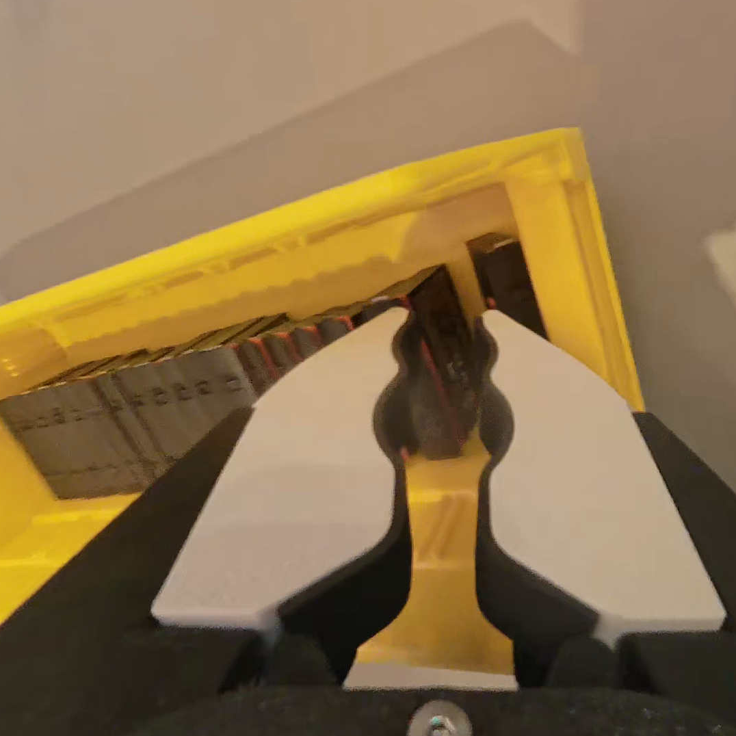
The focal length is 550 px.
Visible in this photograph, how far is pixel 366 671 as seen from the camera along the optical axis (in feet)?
1.061

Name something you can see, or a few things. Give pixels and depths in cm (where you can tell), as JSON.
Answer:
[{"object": "battery", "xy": [443, 340], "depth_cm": 16.2}, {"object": "yellow bin", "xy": [290, 263]}]

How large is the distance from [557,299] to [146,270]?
3.50 inches

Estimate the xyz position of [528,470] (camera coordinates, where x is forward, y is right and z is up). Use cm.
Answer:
(8.0, 2.5, -1.5)

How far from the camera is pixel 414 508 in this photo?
0.569 ft

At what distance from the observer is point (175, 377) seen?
0.716ft

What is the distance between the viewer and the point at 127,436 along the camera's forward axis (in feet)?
0.818

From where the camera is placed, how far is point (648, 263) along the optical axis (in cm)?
16.1

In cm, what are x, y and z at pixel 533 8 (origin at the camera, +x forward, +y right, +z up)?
(14.6, 4.7, 10.0)

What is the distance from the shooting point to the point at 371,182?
0.088 meters

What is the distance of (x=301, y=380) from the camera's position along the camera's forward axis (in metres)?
0.104

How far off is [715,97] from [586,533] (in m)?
0.132

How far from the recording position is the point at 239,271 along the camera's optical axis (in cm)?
23.0

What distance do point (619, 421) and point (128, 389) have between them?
0.651ft

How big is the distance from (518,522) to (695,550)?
0.90 inches
